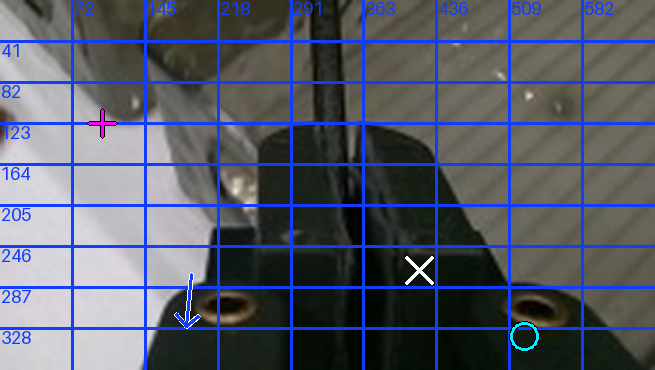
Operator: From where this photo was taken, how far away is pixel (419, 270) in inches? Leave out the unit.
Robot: 2.9
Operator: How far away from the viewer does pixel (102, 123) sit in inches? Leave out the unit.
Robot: 11.3
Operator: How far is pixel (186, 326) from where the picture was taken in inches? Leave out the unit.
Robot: 2.6
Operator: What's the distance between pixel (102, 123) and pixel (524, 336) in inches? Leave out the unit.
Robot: 9.7
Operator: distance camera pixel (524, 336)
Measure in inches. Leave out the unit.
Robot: 2.7
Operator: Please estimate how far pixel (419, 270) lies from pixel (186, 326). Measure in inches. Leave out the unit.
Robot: 0.9
